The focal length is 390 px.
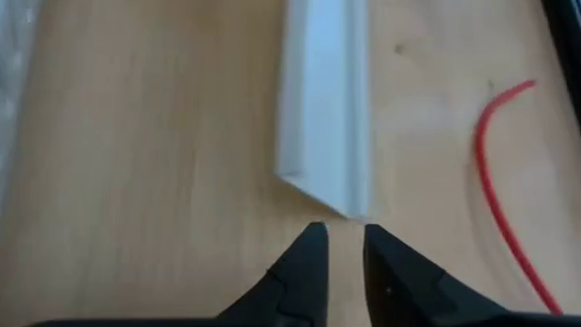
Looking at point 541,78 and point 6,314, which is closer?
point 6,314

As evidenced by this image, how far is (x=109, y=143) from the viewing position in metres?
0.124

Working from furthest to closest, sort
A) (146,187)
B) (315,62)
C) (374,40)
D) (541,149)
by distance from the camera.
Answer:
(541,149), (374,40), (315,62), (146,187)

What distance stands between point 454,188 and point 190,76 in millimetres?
132

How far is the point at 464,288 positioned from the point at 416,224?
0.104 metres

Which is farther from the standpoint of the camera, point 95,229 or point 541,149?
point 541,149

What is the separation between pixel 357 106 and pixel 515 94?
0.431 ft

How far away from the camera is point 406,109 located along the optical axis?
0.625 feet

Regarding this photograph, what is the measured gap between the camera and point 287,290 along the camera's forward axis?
66 mm

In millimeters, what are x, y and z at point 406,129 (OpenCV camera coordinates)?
(56, -16, 185)

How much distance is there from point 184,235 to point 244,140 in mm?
41

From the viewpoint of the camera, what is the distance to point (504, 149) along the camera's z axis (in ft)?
0.710

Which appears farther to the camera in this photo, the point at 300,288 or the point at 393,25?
the point at 393,25

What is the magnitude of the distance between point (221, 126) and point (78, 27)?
57mm

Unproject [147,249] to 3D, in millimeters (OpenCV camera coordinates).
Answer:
(-43, 26, 117)

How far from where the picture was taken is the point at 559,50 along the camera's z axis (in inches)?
11.52

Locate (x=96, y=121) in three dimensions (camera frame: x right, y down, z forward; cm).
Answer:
(-6.2, -1.3, 12.5)

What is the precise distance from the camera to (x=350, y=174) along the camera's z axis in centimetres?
15.6

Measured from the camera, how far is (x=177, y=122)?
13.6 centimetres

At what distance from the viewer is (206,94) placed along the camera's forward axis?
145mm

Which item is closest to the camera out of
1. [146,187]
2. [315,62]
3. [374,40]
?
[146,187]

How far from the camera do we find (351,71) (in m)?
0.177

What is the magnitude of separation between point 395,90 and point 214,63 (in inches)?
3.60
